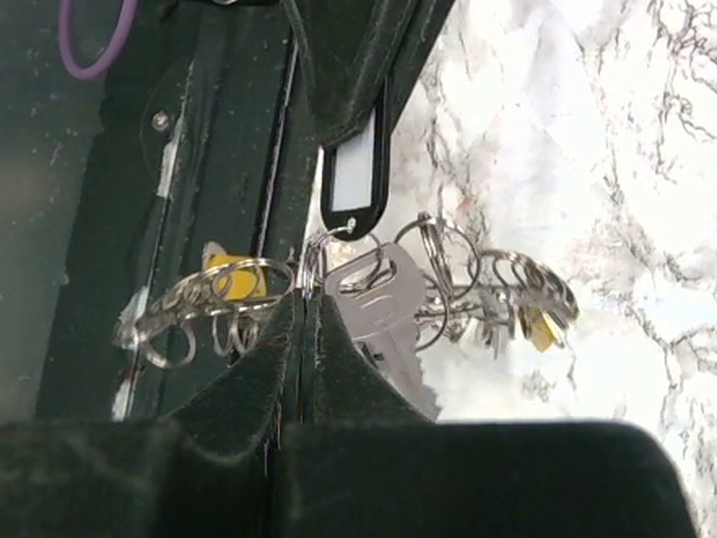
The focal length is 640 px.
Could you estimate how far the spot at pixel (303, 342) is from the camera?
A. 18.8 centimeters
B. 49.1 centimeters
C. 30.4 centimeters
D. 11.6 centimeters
D.
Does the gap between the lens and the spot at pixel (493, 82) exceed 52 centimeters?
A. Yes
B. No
B.
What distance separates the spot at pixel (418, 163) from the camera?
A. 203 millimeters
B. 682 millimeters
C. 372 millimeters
C.
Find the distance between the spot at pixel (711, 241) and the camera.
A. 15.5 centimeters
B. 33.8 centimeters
B.
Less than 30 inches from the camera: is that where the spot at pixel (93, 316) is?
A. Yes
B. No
A.
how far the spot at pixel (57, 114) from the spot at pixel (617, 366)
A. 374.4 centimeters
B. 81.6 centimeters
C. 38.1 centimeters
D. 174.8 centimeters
C.
